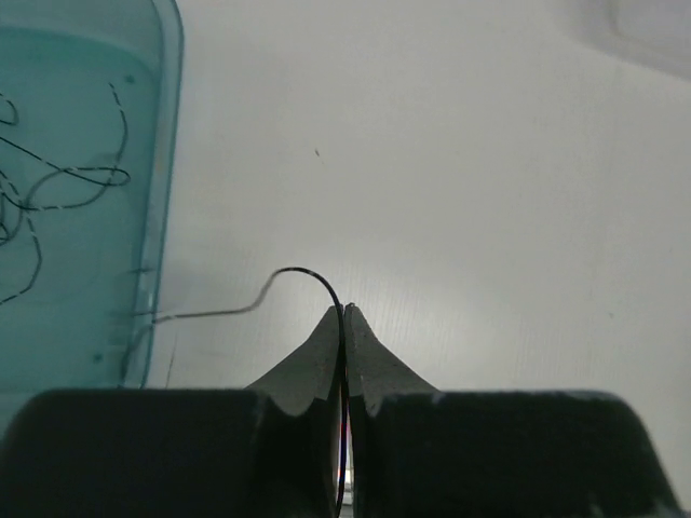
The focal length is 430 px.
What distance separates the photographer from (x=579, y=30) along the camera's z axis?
43.0 cm

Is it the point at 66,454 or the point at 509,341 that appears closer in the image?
the point at 66,454

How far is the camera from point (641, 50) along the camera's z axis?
0.436 m

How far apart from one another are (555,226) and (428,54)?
8.30 inches

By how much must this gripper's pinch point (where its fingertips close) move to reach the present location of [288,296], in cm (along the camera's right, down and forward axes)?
(-3.9, 0.5, 22.5)

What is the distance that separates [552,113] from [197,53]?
351 millimetres

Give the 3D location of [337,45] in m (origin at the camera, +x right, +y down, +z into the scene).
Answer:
(0.004, -0.214, 0.393)

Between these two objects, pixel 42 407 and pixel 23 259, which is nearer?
pixel 42 407

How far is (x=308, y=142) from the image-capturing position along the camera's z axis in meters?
0.383

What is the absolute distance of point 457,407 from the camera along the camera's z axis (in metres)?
0.032

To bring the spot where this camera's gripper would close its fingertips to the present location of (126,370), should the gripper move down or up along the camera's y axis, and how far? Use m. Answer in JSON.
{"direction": "down", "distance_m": 0.065}

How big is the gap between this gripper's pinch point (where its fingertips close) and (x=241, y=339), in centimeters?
23.7

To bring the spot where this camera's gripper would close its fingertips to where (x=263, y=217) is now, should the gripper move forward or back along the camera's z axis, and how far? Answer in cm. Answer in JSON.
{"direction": "forward", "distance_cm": 22.5}

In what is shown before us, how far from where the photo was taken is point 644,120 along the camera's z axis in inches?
17.08

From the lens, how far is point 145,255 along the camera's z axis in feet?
1.168

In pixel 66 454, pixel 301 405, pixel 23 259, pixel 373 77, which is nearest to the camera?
pixel 66 454

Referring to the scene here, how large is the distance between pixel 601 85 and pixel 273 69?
34.3 centimetres

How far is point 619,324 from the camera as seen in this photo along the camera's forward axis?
412mm

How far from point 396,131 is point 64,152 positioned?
11.41 inches

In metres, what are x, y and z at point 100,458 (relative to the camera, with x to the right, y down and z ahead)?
(-0.017, 0.013, 0.030)

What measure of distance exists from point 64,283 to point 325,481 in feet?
1.185

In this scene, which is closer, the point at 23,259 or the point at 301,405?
the point at 301,405

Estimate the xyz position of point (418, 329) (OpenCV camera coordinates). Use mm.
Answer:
(78, 54, 386)

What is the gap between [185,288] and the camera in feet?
1.198

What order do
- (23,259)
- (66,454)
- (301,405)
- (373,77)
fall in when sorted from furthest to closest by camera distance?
(373,77)
(23,259)
(301,405)
(66,454)

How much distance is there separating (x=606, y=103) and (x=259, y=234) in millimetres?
387

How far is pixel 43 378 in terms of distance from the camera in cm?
34.0
